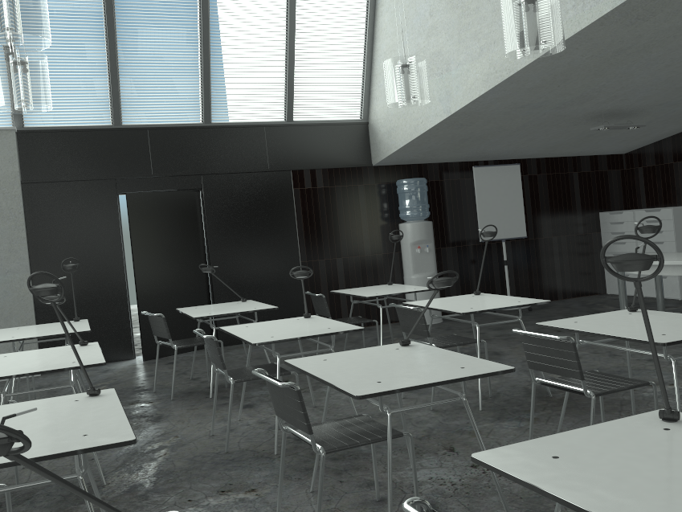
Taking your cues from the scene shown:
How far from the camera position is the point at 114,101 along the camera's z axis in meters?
7.61

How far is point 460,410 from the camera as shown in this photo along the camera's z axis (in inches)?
187

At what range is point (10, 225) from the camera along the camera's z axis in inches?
281

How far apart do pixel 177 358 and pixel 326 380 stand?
5.03 meters

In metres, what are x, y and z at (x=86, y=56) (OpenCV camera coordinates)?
(-2.67, -2.09, 7.40)

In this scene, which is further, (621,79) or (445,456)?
(621,79)

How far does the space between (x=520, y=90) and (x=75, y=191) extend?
4.67m

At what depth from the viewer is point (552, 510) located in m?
3.09

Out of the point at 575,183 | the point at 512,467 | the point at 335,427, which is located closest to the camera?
the point at 512,467

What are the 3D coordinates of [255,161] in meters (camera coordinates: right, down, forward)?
(-1.00, -1.11, 8.29)

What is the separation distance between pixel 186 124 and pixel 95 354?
4422mm

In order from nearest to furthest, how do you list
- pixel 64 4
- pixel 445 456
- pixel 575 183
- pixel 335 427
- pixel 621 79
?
pixel 335 427 → pixel 445 456 → pixel 621 79 → pixel 64 4 → pixel 575 183

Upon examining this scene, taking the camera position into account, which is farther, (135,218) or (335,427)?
(135,218)

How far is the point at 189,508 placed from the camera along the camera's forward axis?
3440 mm

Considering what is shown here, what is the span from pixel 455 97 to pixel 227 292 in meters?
3.36

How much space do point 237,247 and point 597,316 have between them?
16.3 feet

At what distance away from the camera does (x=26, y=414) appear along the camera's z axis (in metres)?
2.75

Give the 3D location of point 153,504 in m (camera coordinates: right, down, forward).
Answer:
(-0.92, 1.22, 3.52)

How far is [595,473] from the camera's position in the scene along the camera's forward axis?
1694 millimetres

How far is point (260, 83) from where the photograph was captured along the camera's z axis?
8.17m

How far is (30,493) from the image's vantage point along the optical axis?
382 centimetres

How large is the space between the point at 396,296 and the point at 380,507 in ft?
18.9

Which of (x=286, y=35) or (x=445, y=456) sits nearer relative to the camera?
(x=445, y=456)
